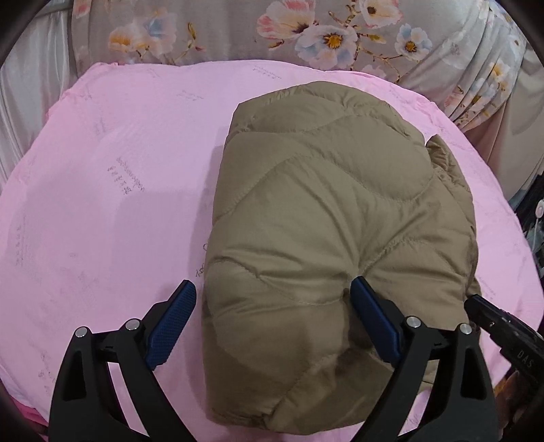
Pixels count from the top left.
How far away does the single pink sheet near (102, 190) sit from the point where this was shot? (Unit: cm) 19.8 centimeters
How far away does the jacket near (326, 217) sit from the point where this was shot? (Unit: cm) 11.8 centimeters
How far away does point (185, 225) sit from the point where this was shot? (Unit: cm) 18.8 centimeters
